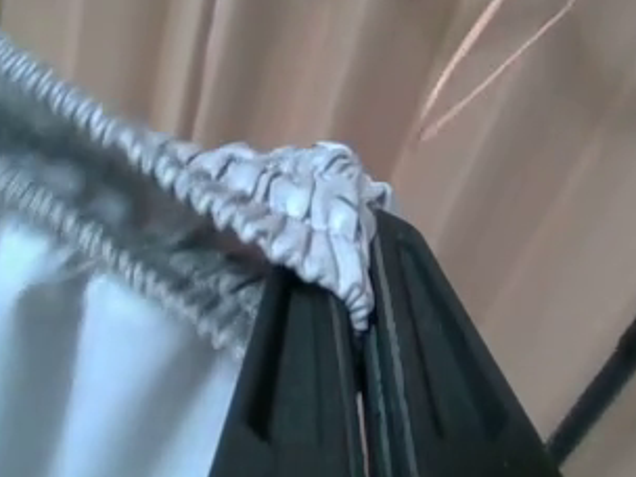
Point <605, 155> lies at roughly 763 mm from the camera.
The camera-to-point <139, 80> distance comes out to 943 mm.
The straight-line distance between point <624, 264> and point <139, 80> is 675 mm.
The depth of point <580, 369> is 911 mm.
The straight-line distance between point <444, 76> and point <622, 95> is 190 mm.
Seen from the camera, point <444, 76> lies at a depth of 790 mm.
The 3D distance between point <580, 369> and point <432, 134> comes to 377 mm.
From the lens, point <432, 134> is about 832 mm away.
